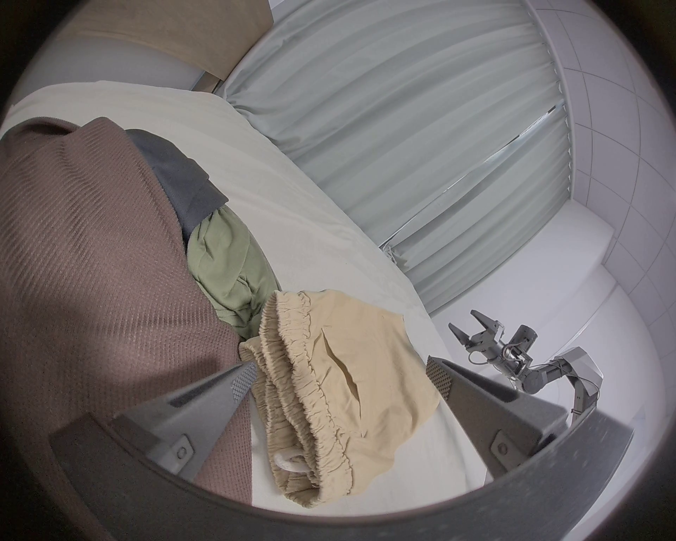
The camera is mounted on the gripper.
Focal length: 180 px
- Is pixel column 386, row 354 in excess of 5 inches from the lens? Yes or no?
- yes
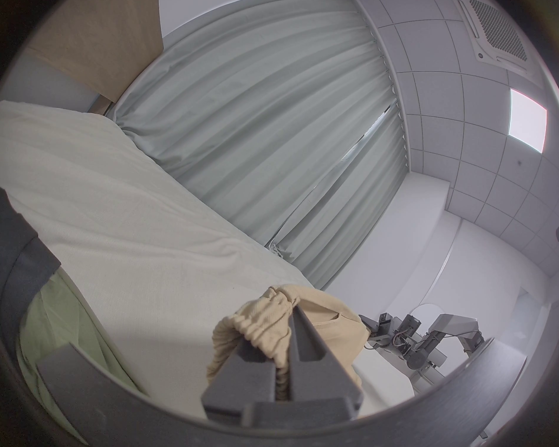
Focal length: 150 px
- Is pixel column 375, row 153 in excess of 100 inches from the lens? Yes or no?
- no
